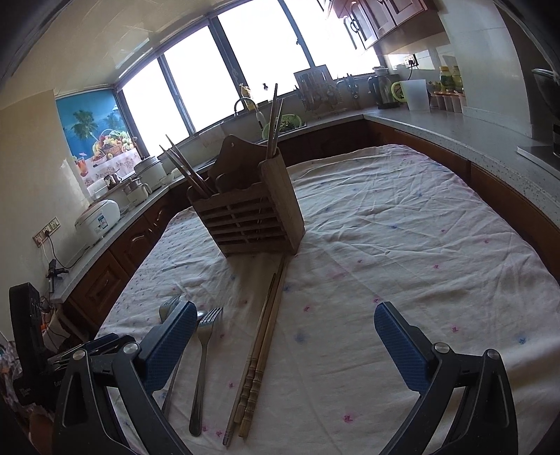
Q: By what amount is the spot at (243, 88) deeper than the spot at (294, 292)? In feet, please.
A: Roughly 3.9 ft
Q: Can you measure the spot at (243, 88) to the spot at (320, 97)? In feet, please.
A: Roughly 2.2 ft
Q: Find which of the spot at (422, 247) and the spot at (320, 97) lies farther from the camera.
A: The spot at (320, 97)
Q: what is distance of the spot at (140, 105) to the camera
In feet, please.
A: Roughly 5.4 ft
